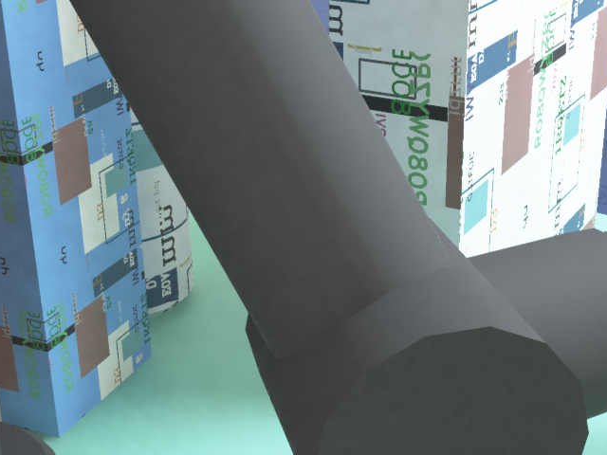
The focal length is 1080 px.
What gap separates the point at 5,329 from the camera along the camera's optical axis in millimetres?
417

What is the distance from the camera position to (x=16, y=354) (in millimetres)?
419

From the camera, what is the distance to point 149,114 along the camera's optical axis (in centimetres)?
25.5

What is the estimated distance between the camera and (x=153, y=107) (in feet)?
0.831

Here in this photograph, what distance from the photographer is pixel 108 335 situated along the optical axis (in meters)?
0.449

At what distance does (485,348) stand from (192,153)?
0.264 feet

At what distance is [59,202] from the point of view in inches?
15.89

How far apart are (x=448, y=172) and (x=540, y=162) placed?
0.091m

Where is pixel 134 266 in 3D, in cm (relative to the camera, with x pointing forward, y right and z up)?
(45.9, -7.2, -1.7)

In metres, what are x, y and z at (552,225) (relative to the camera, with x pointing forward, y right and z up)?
(0.515, 0.119, 0.001)

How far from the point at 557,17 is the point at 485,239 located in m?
0.103

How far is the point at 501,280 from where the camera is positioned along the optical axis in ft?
0.902

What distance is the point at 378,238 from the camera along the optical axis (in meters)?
0.251

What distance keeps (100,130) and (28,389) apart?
105mm

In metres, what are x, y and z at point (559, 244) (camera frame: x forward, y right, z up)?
(0.295, 0.070, -0.005)

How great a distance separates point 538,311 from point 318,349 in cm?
5.9

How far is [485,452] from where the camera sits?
0.812ft

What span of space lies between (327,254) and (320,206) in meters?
0.011
